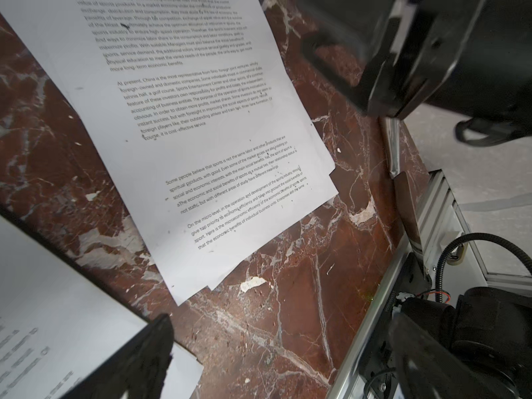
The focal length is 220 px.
What is the forward (approach-axis) distance from the jaw tips to the sheet seen at [43, 326]? Round it. 3cm
What's the left-right separation from the fingertips to the sheet seen at [43, 326]? Round it. 14cm to the left
